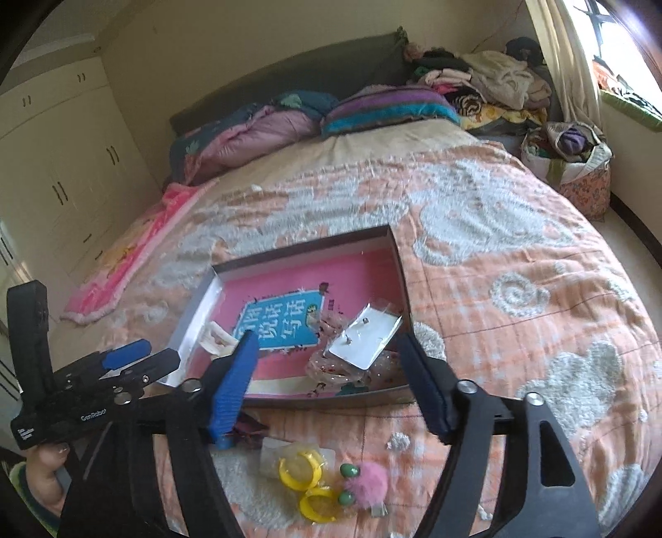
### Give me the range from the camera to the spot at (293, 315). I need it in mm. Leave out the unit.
306

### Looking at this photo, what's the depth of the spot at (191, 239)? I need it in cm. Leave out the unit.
62.9

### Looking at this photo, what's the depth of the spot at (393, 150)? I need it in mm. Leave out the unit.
699

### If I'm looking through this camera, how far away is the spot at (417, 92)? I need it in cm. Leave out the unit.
89.7

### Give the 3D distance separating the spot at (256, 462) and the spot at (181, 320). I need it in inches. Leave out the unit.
8.9

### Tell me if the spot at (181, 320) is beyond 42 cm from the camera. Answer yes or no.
no

